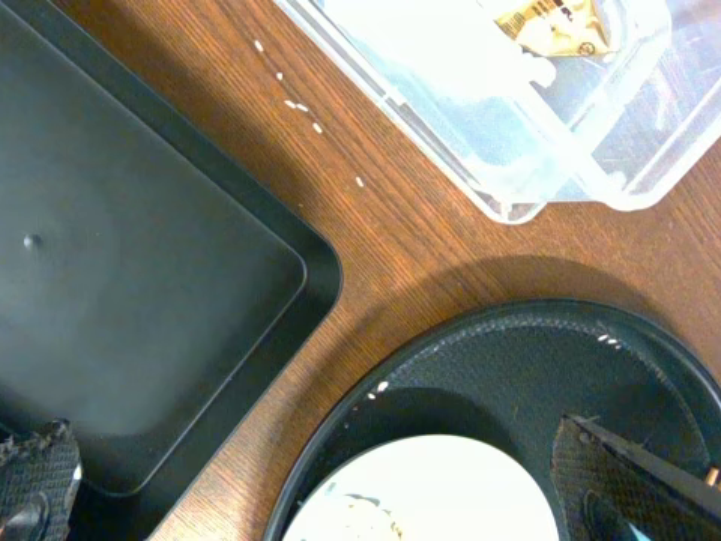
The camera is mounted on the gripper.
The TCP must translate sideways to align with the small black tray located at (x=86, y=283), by 12.1 cm left.
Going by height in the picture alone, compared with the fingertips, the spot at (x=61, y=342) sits higher.
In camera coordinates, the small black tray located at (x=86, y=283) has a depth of 25.3 cm.
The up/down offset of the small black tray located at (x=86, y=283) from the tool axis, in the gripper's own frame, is 4.5 cm down.
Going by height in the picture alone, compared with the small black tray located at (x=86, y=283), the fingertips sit lower.
